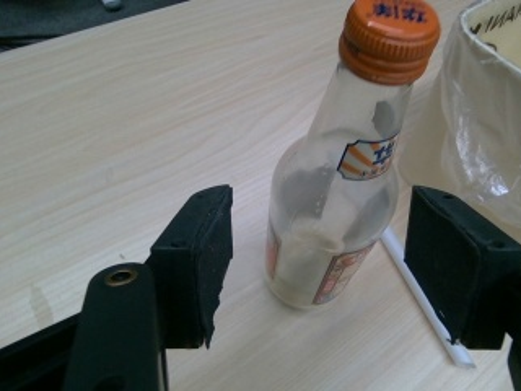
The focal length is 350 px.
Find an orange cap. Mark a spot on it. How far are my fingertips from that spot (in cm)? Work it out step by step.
Where the fingertips would meet: at (323, 215), depth: about 11.2 cm
Orange cap: at (391, 35), depth: about 9.5 cm
Ahead = object depth - fingertip depth = 9.5 - 11.2 = -1.7 cm
Right of the fingertips: about 1.7 cm
Down from the fingertips: about -5.0 cm
Total distance = sqrt(ahead^2 + right^2 + down^2) = sqrt((-1.7)^2 + 1.7^2 + (-5.0)^2) = 5.5 cm
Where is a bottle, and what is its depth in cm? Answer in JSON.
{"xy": [336, 191], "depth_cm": 14.5}
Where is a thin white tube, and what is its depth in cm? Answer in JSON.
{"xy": [396, 246], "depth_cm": 28.4}
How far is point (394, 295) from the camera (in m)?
0.27
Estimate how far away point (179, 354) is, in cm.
23.5
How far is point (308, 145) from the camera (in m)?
0.15
